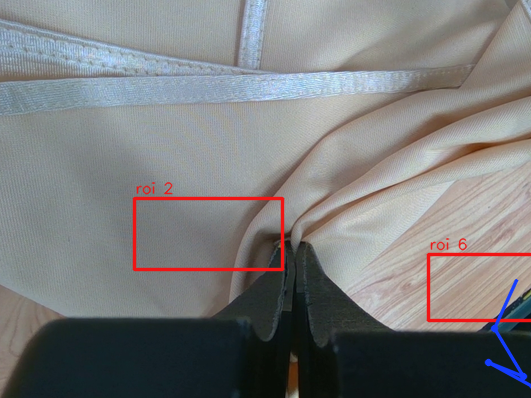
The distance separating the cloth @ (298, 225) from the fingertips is 0.5 inches.
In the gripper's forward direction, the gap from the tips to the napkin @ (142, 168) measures 0.4 inches.
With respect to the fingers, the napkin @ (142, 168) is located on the left.
